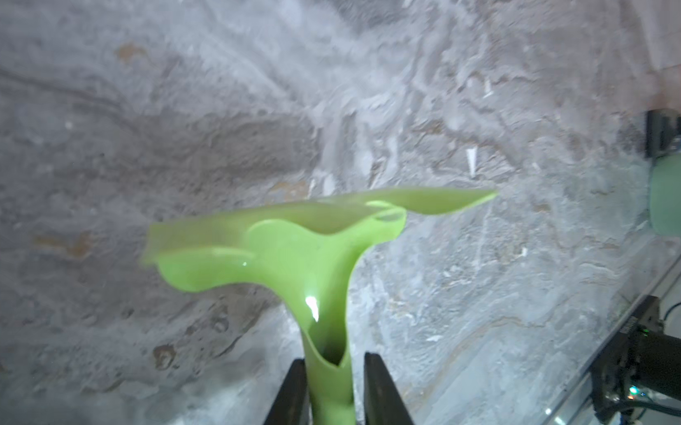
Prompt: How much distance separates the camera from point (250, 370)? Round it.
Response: 12cm

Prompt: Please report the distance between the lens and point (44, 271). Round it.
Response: 8cm

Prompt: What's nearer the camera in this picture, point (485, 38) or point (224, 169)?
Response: Point (224, 169)

